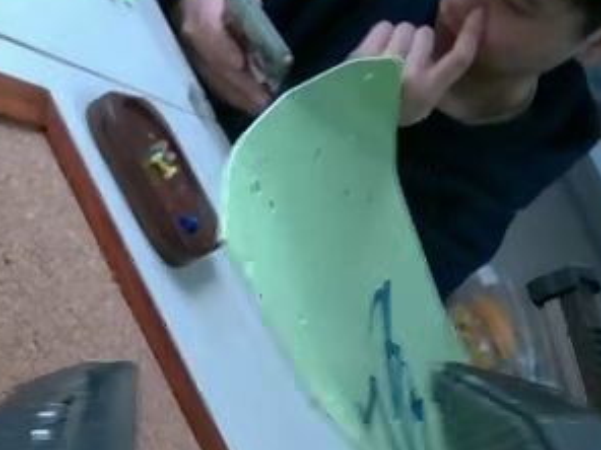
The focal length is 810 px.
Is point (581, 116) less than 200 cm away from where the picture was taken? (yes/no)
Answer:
yes
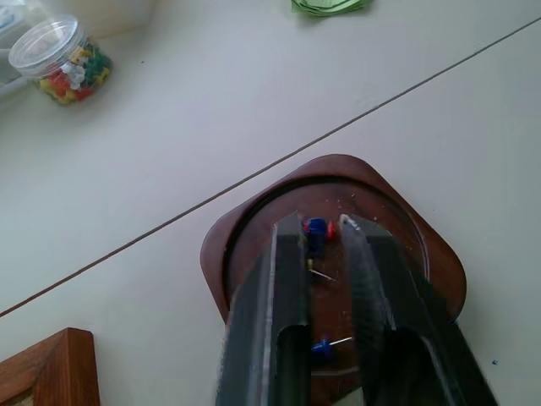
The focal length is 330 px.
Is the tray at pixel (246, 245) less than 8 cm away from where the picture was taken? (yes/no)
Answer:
no
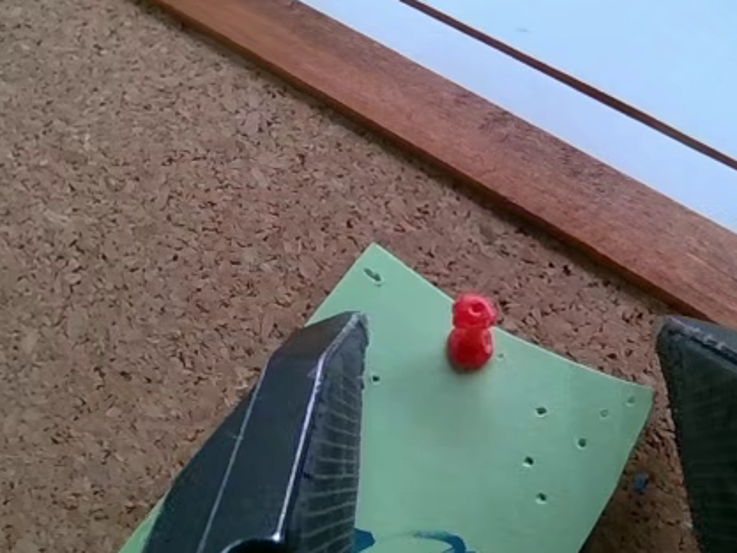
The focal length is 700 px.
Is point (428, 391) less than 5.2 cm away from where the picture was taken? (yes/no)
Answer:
no
